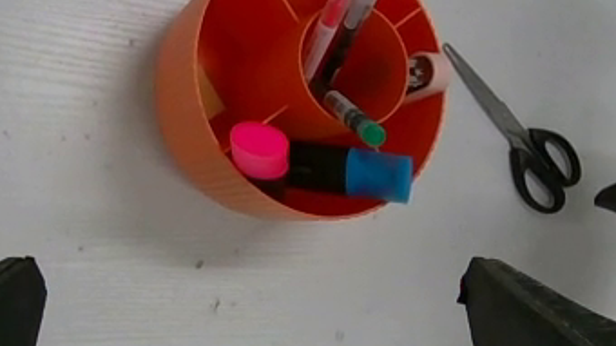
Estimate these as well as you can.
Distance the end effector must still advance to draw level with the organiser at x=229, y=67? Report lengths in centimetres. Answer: 22.6cm
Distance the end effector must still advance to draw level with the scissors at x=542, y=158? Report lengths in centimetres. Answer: 28.3cm
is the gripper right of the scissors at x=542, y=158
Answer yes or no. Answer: no
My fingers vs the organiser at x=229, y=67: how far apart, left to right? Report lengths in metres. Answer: 0.022m to the left
